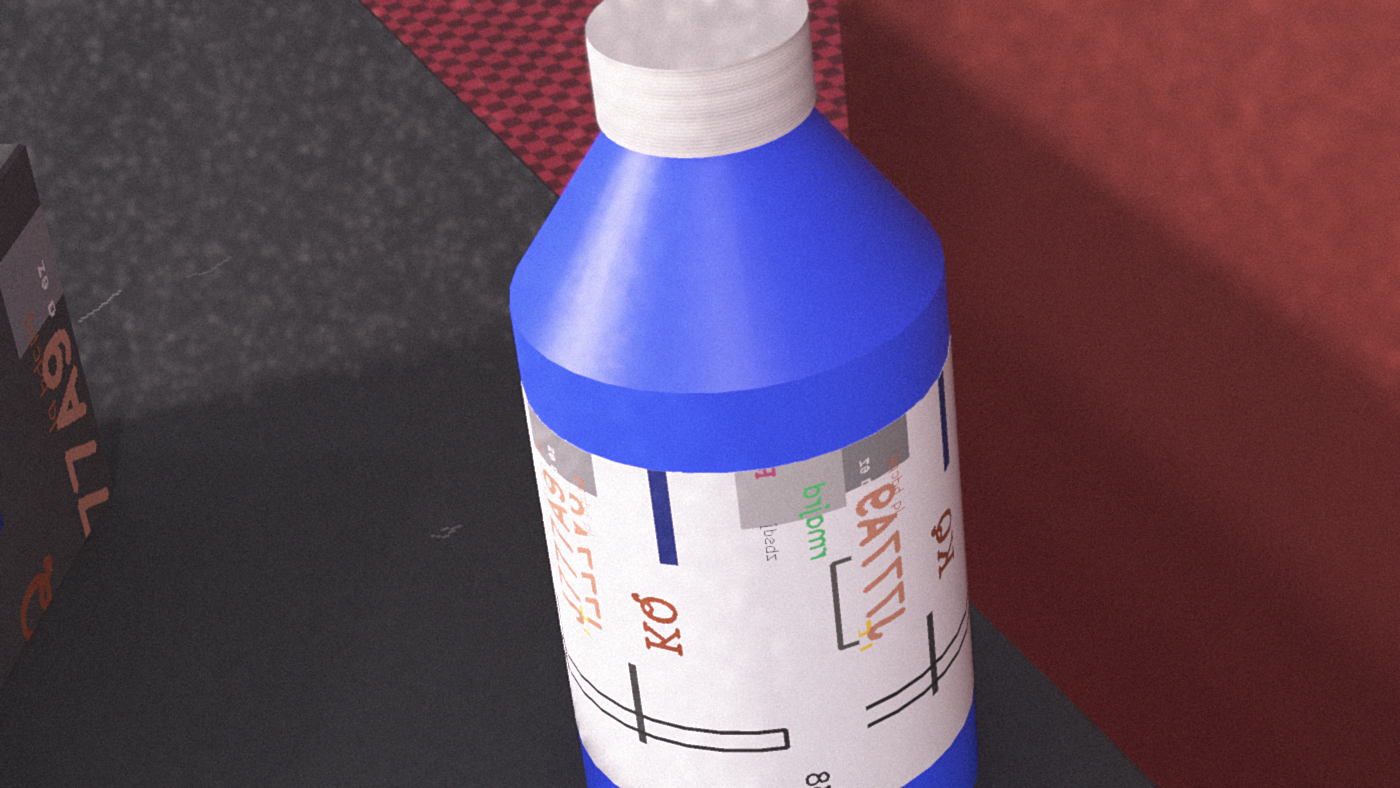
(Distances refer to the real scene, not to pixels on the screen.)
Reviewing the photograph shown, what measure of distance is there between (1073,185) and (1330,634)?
139mm

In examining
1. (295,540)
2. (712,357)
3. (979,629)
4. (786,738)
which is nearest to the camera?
(712,357)

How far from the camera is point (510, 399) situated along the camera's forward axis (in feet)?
1.861

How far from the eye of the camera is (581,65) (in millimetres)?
2770

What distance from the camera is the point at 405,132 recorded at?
66.3 cm

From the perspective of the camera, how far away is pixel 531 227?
62.2 centimetres

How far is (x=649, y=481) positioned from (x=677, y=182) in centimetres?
4.1

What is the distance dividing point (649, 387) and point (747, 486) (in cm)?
2.0

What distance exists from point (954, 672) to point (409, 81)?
0.286 m

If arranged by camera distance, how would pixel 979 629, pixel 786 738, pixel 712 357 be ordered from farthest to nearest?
pixel 979 629
pixel 786 738
pixel 712 357

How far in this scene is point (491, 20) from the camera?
2.870 metres

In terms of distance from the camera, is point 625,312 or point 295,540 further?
point 295,540

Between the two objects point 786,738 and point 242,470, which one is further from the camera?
point 242,470

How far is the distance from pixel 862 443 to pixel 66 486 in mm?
186

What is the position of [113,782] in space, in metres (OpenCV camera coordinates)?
(-0.095, 0.063, 0.484)

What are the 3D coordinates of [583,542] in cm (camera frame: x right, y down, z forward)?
(-1.6, 2.1, 42.2)

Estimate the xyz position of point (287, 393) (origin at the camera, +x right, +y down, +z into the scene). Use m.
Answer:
(-0.080, 0.000, 0.577)

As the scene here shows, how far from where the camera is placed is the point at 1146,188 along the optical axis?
0.766 meters

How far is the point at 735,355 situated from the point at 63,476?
0.181m

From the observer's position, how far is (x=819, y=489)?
1.332ft

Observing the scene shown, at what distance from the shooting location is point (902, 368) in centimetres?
40.6

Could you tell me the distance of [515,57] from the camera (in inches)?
110.17
